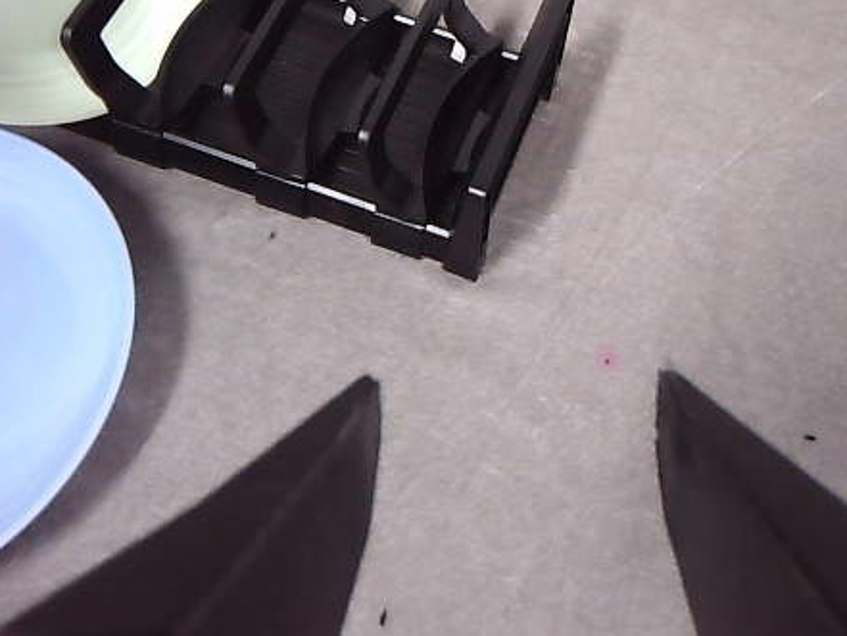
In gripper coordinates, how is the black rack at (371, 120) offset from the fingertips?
Left: 5.6 cm, down: 2.1 cm, forward: 21.6 cm.
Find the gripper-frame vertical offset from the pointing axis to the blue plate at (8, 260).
Down: 8.5 cm.
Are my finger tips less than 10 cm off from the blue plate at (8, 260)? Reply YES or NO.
NO.
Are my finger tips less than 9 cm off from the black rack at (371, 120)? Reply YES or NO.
NO.
